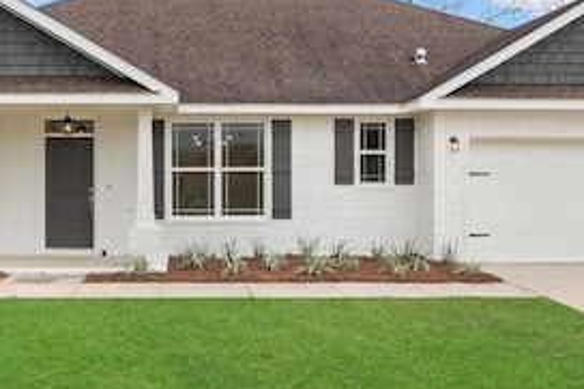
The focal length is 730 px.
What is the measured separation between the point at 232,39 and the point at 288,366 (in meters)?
10.4

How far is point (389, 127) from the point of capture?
45.9ft

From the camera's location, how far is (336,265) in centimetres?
1209

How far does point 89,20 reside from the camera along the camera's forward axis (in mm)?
15733

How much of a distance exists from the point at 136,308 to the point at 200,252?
378 cm

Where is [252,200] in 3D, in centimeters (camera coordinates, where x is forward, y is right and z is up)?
(1355, -77, -12)

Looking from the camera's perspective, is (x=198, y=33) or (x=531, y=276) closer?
(x=531, y=276)

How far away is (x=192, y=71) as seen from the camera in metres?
13.8

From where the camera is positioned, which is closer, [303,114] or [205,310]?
[205,310]

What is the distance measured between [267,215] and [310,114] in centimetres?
201

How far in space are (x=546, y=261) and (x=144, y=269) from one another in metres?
7.41

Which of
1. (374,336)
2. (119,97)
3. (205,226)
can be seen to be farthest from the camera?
(205,226)

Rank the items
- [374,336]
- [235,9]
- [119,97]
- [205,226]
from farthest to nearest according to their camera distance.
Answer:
[235,9]
[205,226]
[119,97]
[374,336]

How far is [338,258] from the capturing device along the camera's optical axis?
1229 cm

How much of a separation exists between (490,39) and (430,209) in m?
5.39

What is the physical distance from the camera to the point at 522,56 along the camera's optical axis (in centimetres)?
1375

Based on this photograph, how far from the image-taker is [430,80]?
47.6 ft

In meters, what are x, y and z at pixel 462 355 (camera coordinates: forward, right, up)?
(6.86, 1.49, -1.44)

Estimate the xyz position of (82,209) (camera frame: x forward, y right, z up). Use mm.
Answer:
(12975, -3846, -277)

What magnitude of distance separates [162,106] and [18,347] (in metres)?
6.43

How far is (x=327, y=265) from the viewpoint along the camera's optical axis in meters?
12.0

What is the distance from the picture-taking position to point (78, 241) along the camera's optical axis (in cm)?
1296
